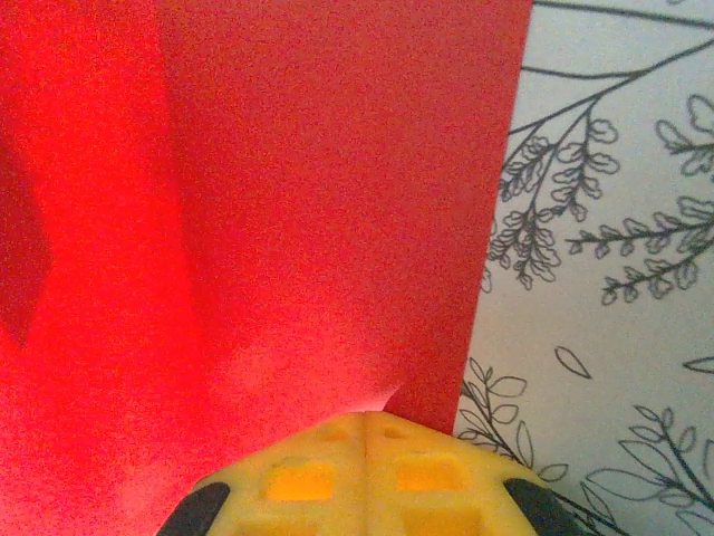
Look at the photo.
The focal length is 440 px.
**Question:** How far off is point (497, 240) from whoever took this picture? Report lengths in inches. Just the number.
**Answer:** 2.6

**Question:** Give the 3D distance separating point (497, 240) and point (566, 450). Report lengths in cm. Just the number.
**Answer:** 3.3

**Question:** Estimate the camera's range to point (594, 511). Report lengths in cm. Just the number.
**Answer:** 6.4

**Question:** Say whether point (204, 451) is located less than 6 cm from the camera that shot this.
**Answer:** no

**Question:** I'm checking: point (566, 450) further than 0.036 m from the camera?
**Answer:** yes

